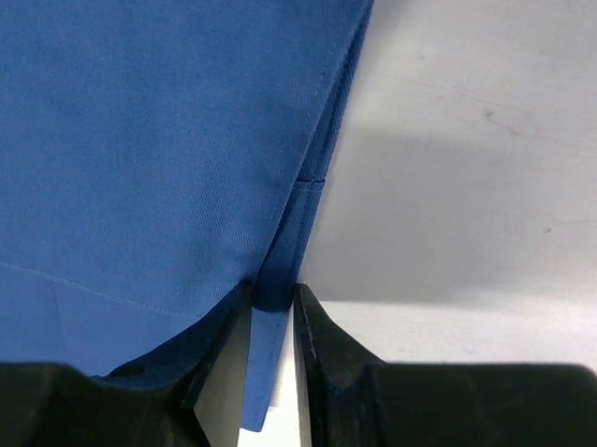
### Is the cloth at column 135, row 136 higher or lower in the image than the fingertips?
higher

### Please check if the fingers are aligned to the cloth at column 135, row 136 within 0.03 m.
no

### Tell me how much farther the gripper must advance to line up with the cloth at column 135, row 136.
approx. 1.7 cm

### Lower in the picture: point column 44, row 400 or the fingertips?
point column 44, row 400

